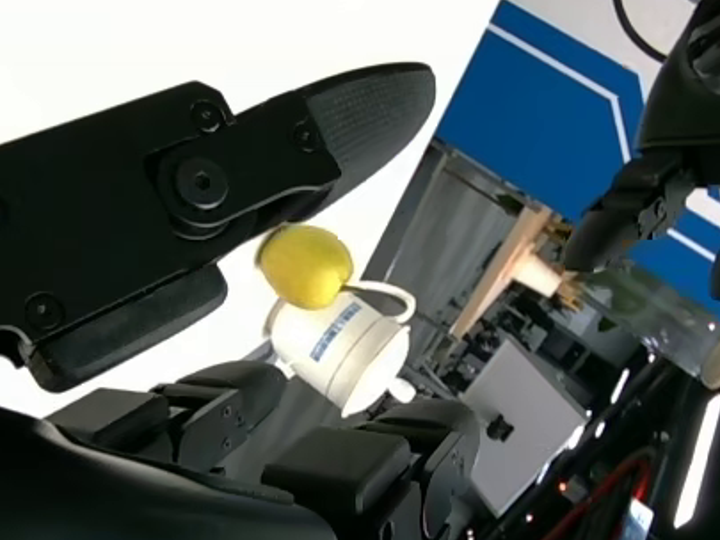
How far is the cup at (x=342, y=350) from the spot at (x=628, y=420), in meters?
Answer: ~5.195 m
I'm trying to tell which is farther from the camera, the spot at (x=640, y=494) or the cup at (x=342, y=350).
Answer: the spot at (x=640, y=494)
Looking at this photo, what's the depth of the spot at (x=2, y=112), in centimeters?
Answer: ~24.9 cm
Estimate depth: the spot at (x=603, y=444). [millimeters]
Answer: ~5150 mm
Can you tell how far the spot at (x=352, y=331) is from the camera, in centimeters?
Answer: ~55.9 cm
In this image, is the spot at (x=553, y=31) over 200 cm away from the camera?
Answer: no
